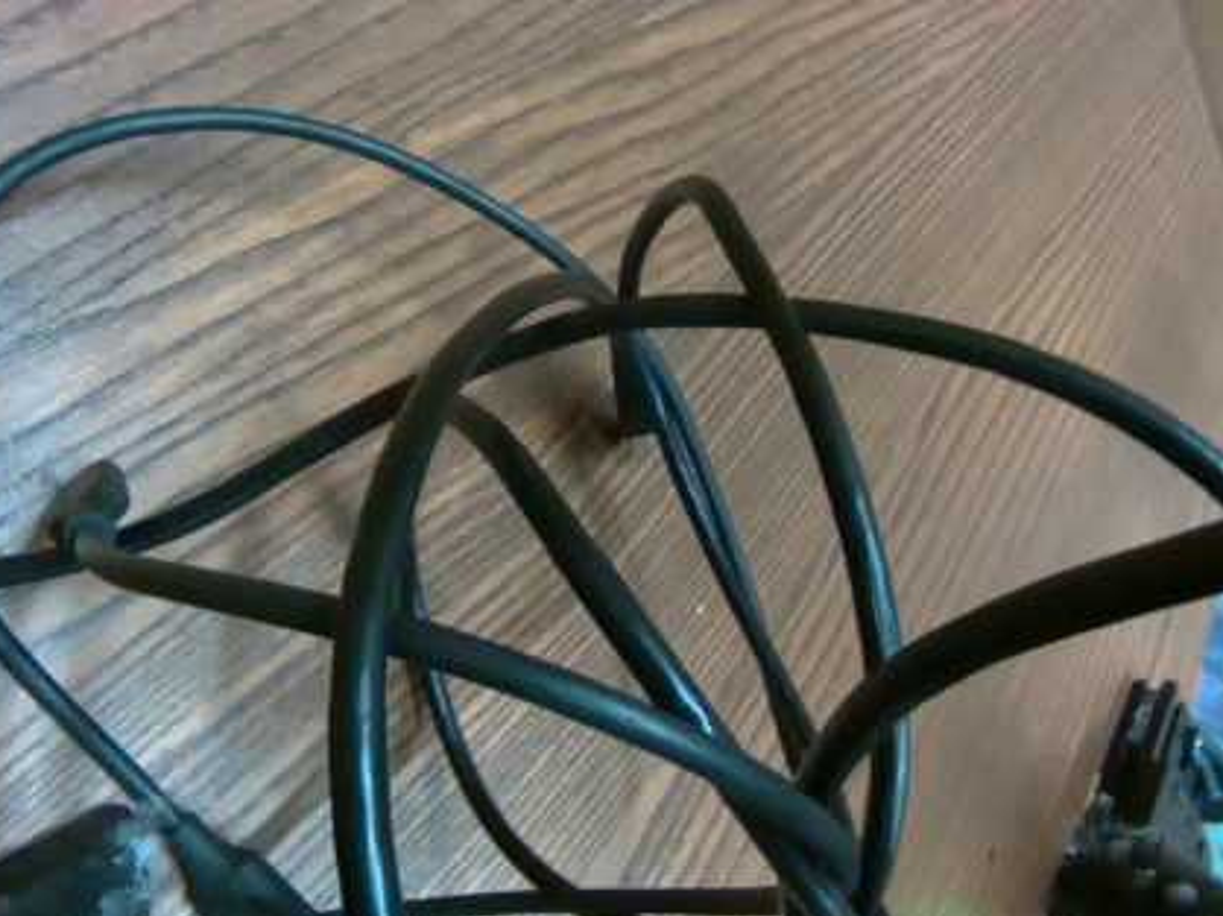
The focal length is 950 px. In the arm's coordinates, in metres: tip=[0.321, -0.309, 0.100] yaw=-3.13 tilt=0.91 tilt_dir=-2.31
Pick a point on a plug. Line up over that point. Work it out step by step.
Plug: at (244, 896)
Going straight down, the gripper lands at: (228, 775)
Gap right in the picture ≈ 0.003 m
Gap up in the picture ≈ -0.021 m
Picture right, in the arm's axes = (cos(yaw), sin(yaw)) = (cos(-3.13), sin(-3.13)) = (-1.000, -0.012)
Picture up, in the arm's axes = (-sin(yaw), cos(yaw)) = (0.012, -1.000)
Move = gap right * picture right + gap up * picture up = 0.003 * (-1.000, -0.012) + (-0.021) * (0.012, -1.000) = (-0.003, 0.021) m
Goal = tip + move = (0.321, -0.309) + (-0.003, 0.021) = (0.318, -0.288) m
Distance to move = sqrt((-0.003)^2 + 0.021^2) = 0.021 m
Lined up to begin with (within 0.02 m)? 0.021 >= 0.02, so no
